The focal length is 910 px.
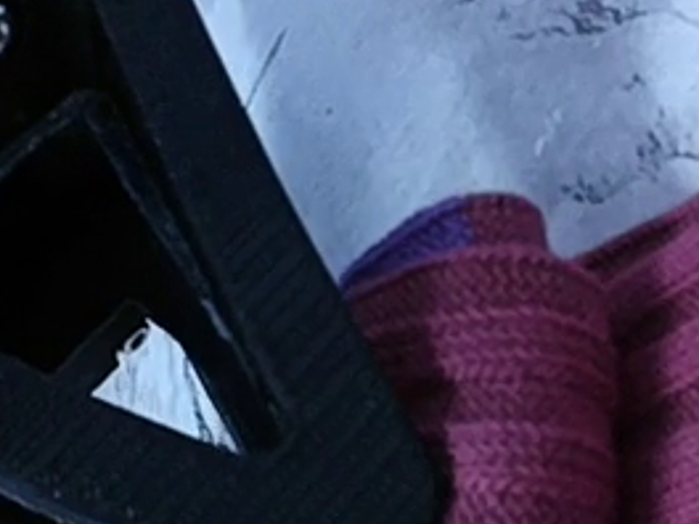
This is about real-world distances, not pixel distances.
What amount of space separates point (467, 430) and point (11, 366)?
0.042 meters

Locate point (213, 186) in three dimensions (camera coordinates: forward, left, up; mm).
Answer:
(83, 12, 7)

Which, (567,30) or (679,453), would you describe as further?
(567,30)

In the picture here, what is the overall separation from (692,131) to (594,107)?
0.017 meters

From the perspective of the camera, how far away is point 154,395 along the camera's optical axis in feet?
0.646

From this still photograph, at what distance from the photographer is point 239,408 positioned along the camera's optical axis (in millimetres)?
86

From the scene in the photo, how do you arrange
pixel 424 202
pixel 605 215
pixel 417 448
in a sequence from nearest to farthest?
pixel 417 448 < pixel 605 215 < pixel 424 202

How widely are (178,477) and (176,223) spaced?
0.080 ft

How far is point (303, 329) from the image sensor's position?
0.265ft

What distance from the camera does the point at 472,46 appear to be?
14.2cm

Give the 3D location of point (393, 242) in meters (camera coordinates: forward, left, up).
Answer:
(0.103, -0.005, 0.002)

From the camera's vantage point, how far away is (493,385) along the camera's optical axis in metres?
0.086

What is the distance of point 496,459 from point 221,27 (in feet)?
0.579

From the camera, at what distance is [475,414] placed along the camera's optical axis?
8.5 centimetres

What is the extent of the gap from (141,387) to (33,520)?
83 mm

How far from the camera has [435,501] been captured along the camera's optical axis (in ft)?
0.263

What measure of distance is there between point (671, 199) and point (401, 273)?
0.034 meters

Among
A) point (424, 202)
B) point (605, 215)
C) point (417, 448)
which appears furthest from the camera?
point (424, 202)

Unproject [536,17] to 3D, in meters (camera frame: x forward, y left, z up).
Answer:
(0.132, -0.028, 0.037)

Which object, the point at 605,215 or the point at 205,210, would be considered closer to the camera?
the point at 205,210

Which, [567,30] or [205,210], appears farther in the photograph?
[567,30]

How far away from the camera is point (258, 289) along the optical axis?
8.1 centimetres

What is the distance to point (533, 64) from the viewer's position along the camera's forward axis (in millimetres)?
129
